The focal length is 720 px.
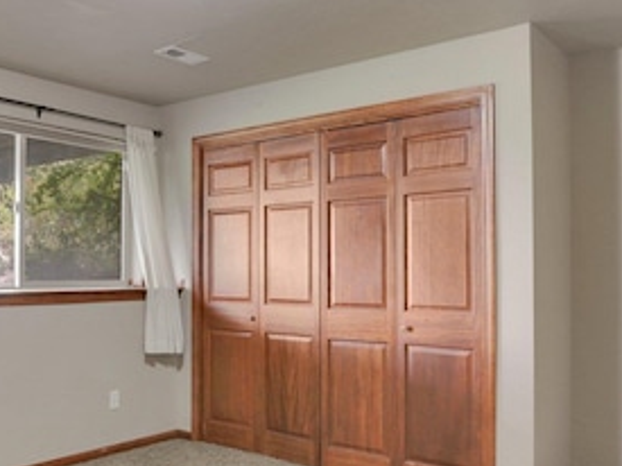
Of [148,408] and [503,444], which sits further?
[148,408]

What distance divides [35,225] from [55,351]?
795 mm

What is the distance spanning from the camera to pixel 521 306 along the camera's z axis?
3733mm

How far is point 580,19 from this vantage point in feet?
12.2

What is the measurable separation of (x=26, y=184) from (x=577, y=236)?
3.17 meters

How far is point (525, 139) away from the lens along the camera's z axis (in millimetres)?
3741

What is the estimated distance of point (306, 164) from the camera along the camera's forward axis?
4.47m

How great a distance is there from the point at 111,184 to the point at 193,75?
39.0 inches

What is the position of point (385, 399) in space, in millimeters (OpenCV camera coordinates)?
(389, 928, 4119)

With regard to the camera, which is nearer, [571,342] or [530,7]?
[530,7]

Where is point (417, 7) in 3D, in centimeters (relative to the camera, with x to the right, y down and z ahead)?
(45, -100, 342)

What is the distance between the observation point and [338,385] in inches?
169

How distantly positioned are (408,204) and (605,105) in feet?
3.78

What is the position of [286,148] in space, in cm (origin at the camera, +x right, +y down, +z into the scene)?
(-18, -52, 455)

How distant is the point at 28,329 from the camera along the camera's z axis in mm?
3931

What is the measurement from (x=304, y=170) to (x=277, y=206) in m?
0.29

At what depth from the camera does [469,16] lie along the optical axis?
3.60 meters

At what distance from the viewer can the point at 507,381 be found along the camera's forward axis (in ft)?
12.3

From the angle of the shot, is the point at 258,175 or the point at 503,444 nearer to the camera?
the point at 503,444

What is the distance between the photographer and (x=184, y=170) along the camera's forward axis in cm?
500

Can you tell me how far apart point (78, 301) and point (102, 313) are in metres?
0.23
